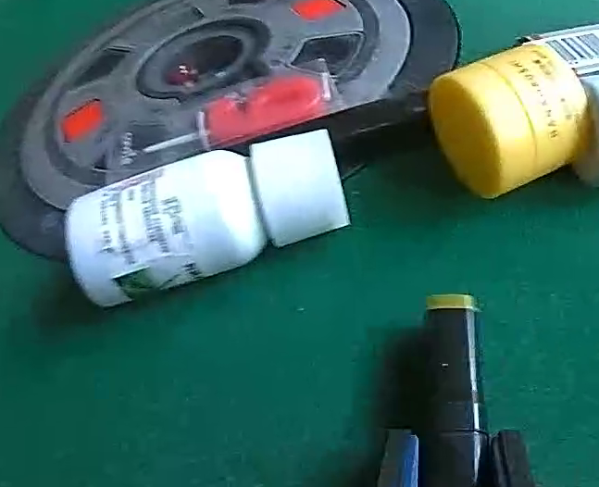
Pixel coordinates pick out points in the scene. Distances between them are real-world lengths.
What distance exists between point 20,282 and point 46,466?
7.5cm

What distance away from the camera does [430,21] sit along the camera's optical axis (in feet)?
0.795

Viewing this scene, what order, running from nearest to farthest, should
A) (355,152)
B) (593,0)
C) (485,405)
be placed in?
1. (485,405)
2. (355,152)
3. (593,0)

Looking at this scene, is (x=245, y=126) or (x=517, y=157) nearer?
(x=517, y=157)

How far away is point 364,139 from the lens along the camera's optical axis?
18.5 centimetres

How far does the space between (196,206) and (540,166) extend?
0.097 metres

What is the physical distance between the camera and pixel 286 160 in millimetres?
154

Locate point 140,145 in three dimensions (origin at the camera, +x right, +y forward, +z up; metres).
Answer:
(-0.066, 0.225, 0.040)

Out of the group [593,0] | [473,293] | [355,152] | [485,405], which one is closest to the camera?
[485,405]

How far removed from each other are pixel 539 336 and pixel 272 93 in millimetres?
128

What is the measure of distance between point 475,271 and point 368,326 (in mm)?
34

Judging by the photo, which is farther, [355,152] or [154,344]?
[355,152]

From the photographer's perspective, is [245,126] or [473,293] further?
[245,126]

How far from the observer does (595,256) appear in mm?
146

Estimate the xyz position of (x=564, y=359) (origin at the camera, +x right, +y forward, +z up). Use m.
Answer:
(0.066, 0.130, -0.029)

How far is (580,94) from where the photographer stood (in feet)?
0.477

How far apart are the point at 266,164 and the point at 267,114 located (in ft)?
0.172

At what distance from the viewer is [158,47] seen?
279 mm

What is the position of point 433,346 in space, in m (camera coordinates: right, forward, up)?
(0.031, 0.130, -0.024)

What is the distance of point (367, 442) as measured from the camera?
130 millimetres

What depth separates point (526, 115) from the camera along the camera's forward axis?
0.144 metres

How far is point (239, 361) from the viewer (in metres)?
0.153

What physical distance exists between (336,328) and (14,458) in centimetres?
10.8
